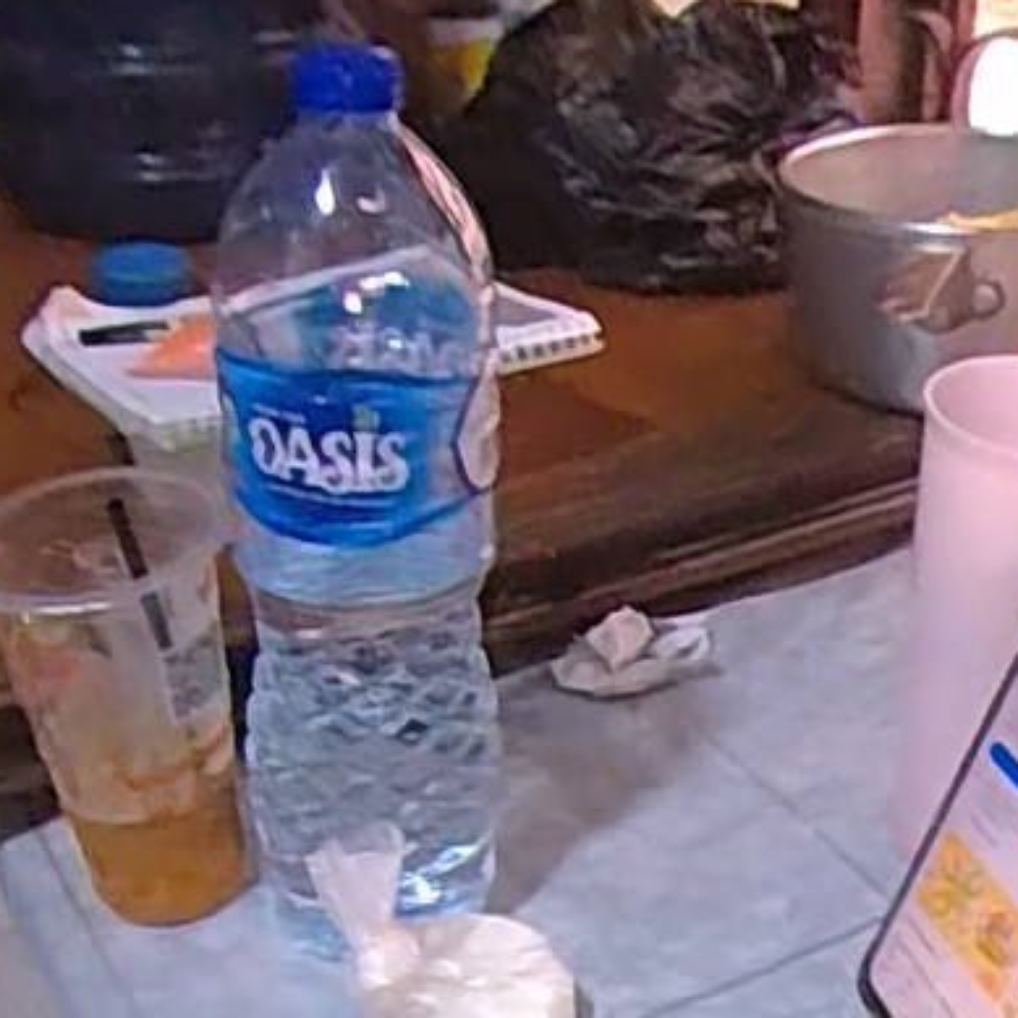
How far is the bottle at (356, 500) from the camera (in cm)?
53.4
